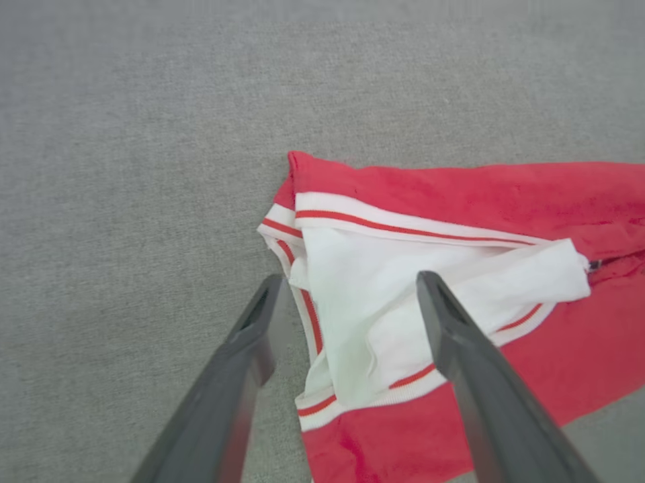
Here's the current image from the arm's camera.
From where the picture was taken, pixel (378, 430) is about 0.169 meters away.
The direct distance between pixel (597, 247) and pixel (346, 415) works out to 0.180 meters.
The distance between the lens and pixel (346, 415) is 0.168 meters.
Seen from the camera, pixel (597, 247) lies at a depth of 0.187 meters.
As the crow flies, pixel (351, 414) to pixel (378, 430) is 0.017 meters.
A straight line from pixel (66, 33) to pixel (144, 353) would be 0.219 meters long.
